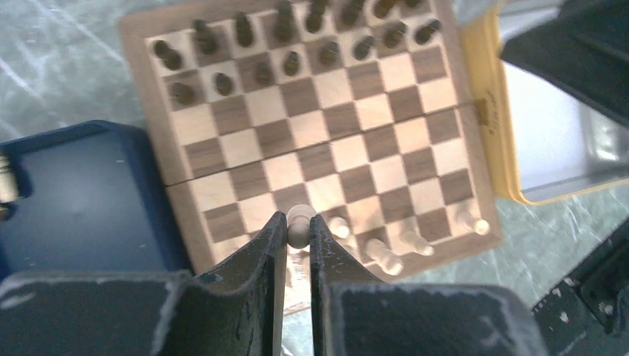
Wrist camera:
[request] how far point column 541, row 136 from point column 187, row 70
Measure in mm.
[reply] 356 millimetres
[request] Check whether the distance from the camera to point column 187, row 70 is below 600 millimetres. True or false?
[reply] True
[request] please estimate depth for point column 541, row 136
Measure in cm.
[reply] 33.4 centimetres
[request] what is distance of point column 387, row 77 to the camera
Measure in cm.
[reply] 28.8 centimetres
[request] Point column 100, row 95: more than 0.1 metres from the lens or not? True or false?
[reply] True
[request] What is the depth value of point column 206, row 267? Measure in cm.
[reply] 28.2 centimetres
